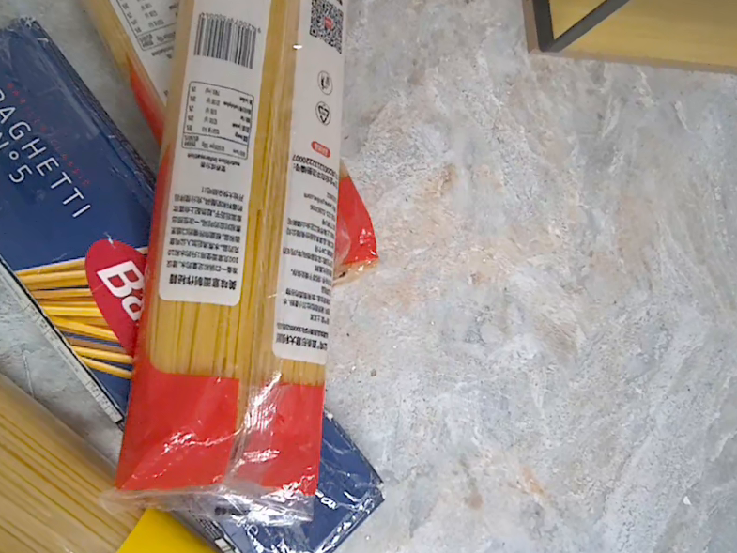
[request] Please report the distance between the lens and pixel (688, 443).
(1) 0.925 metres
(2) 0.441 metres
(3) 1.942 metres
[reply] 2
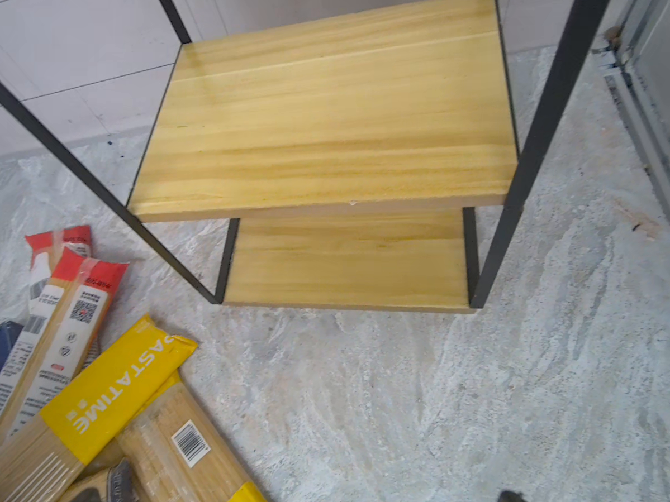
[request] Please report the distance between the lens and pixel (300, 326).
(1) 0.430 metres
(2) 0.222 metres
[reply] 1
